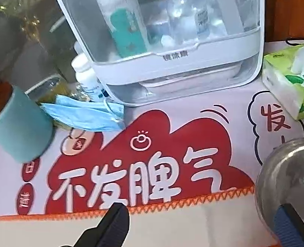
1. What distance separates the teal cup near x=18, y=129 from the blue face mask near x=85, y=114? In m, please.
About 0.131 m.
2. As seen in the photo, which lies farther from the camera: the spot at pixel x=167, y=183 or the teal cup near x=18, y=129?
The teal cup near x=18, y=129.
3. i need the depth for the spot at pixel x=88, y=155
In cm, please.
About 37.2 cm.
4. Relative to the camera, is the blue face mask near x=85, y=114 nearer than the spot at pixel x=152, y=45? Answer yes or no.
No.
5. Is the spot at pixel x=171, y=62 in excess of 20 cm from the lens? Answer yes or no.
Yes.
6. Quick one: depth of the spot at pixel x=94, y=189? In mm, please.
About 330 mm.
